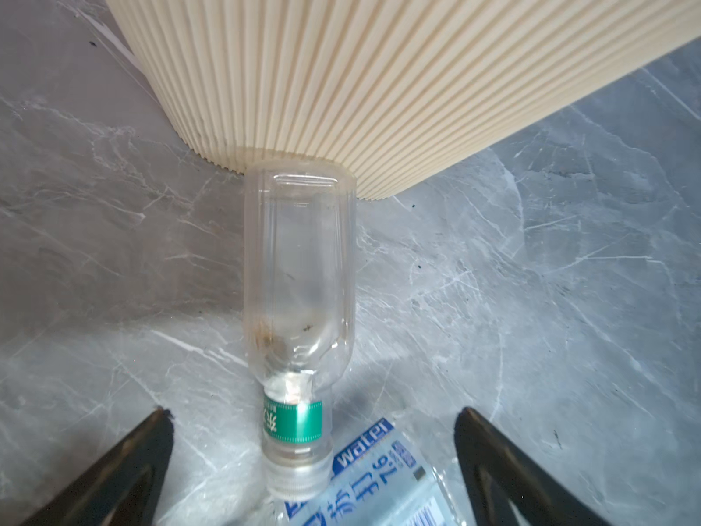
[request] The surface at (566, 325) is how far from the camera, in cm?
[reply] Around 28.0 cm.
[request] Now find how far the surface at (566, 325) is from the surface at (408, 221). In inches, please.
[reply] Around 6.6 in.
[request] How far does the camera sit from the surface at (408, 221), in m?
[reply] Around 0.236 m.
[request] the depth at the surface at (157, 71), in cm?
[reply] Around 11.6 cm.
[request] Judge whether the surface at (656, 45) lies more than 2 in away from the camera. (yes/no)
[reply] Yes.
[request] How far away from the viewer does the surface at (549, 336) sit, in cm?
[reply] Around 27.3 cm.
